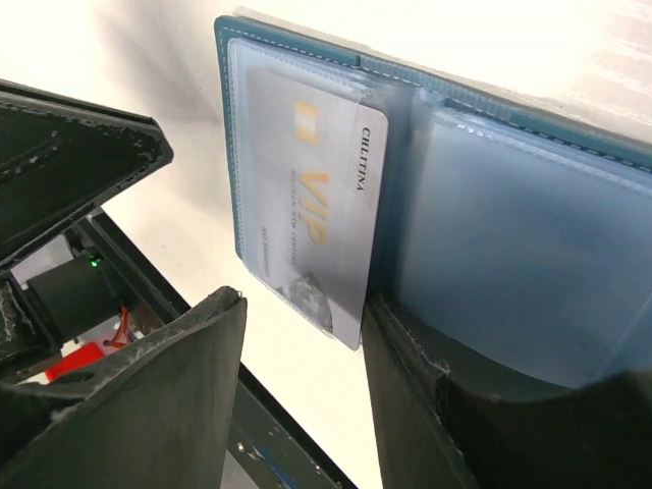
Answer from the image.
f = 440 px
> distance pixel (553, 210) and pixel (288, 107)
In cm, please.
7.4 centimetres or so.
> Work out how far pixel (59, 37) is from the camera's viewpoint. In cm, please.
The depth is 25.5 centimetres.
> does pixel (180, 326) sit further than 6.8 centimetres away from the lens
yes
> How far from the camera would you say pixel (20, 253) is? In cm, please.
Somewhere near 14.1 centimetres.
